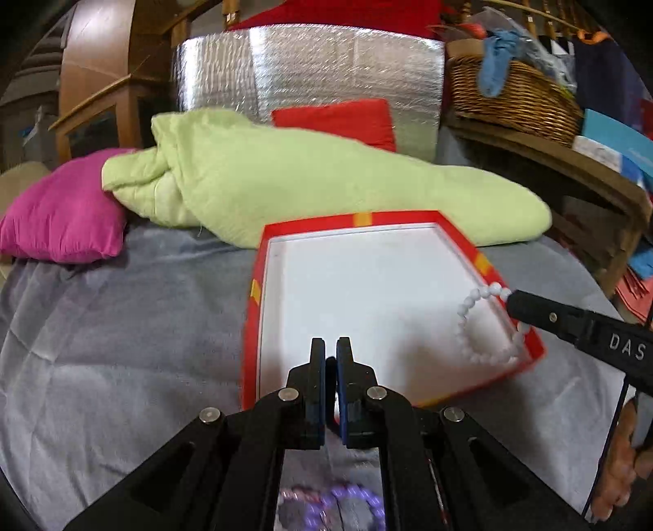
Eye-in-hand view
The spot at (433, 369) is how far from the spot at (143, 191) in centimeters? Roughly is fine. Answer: 45cm
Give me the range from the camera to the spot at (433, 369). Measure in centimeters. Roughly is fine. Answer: 19cm
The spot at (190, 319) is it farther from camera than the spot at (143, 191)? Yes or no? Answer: no
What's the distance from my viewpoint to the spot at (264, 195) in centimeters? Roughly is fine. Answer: 32cm
